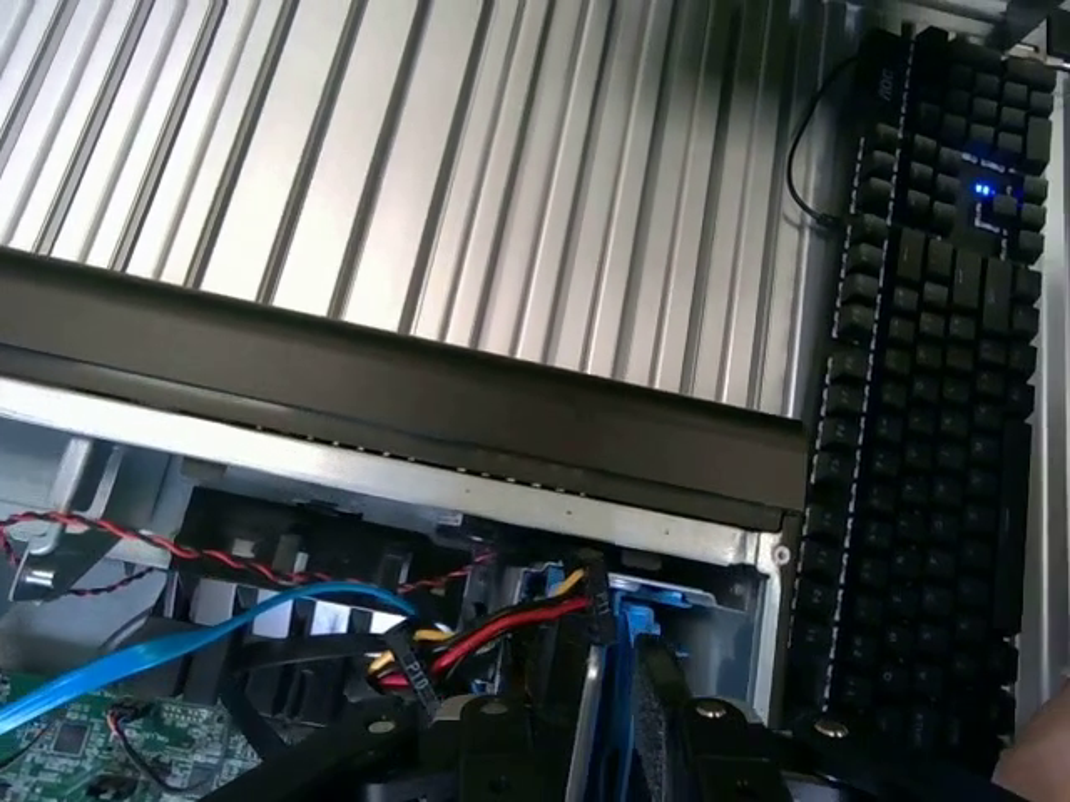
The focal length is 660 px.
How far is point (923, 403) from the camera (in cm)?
35.6
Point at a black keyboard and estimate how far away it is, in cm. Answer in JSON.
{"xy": [912, 555], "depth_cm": 33.3}
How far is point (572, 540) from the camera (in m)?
0.192
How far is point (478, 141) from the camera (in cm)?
39.8
